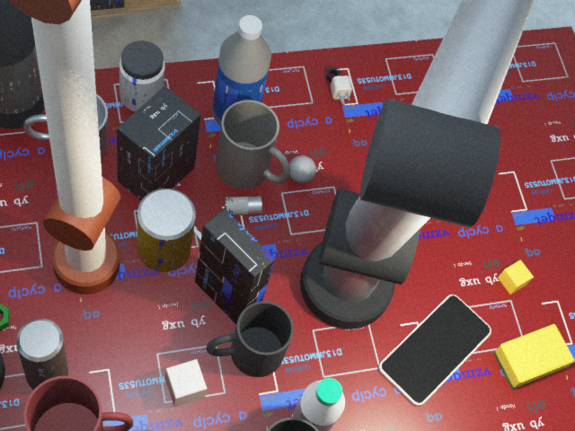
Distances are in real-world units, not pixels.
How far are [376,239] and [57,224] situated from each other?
1.239ft

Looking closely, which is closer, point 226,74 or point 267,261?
point 267,261

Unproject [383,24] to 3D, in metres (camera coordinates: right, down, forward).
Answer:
(0.244, -0.487, 2.631)

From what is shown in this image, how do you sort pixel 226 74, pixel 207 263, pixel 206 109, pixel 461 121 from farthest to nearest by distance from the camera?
pixel 206 109, pixel 226 74, pixel 207 263, pixel 461 121

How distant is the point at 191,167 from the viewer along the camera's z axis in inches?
57.64

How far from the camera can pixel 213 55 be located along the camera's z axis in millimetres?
2517

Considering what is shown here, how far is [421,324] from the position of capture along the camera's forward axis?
1407 mm

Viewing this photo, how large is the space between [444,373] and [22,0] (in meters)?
0.787

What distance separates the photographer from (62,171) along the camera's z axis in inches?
43.85

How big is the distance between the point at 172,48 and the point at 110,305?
125.7 cm

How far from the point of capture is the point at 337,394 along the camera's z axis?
120.7 cm

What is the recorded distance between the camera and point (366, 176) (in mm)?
958

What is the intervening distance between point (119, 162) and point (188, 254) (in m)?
0.156

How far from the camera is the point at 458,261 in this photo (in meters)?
1.468

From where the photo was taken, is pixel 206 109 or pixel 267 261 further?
pixel 206 109

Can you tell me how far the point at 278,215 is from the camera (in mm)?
1462

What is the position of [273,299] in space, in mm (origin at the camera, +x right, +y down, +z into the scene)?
(-19, 114, 1403)
